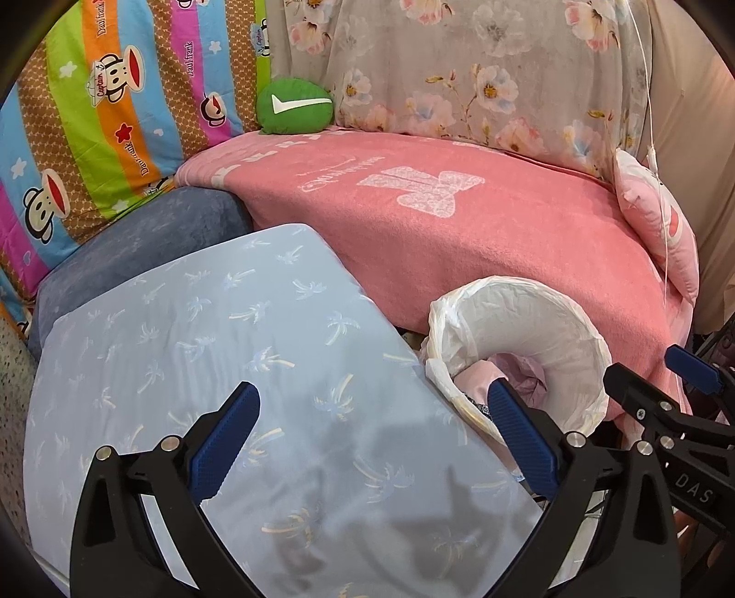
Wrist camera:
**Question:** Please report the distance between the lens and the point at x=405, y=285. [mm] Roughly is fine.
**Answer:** It's 503 mm away.

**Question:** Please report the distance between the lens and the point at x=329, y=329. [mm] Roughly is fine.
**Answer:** It's 326 mm away.

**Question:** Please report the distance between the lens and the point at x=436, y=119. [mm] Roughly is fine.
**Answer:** It's 886 mm away.

